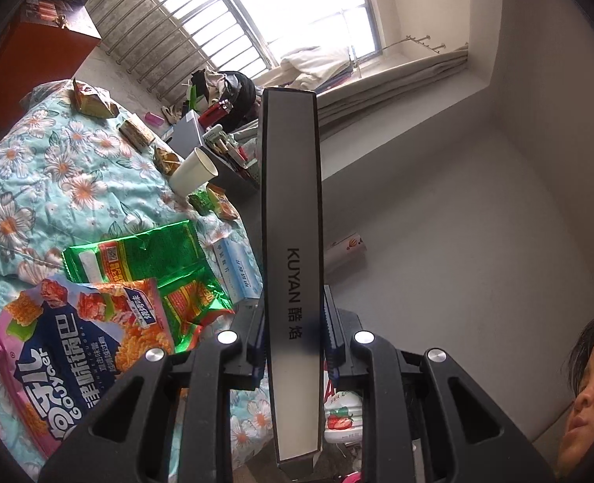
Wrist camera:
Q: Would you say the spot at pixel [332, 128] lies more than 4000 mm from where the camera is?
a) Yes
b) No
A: b)
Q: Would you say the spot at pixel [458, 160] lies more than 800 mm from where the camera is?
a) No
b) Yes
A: b)
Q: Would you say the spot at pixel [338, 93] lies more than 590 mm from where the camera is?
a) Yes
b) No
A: a)
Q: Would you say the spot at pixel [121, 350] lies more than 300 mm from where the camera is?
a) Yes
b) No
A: b)
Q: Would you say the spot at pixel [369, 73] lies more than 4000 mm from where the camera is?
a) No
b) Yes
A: a)
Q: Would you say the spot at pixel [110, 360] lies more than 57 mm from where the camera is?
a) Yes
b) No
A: a)
